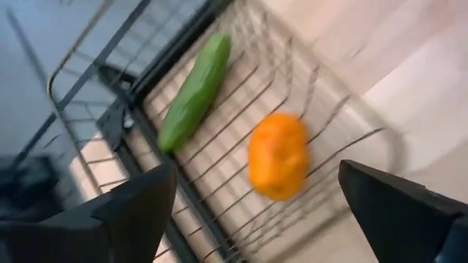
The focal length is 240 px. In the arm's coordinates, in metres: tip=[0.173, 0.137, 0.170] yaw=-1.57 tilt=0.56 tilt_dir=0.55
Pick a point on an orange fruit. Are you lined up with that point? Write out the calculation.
Orange fruit: at (278, 149)
Spot straight below the gripper: (288, 168)
Offset right in the picture ≈ -0.008 m
Offset up in the picture ≈ 0.019 m
Picture right, in the arm's axes = (cos(yaw), sin(yaw)) = (cos(-1.57), sin(-1.57)) = (0.001, -1.000)
Picture up, in the arm's axes = (-sin(yaw), cos(yaw)) = (1.000, 0.001)
Move = offset right × picture right + offset up × picture up = -0.008 × (0.001, -1.000) + 0.019 × (1.000, 0.001) = (0.019, 0.008) m
Goal = tip + move = (0.173, 0.137) + (0.019, 0.008) = (0.192, 0.145) m
Length of the move = √(0.019² + 0.008²) = 0.021 m
Lined up (within 0.02 m)? 0.021 ≥ 0.02, so no
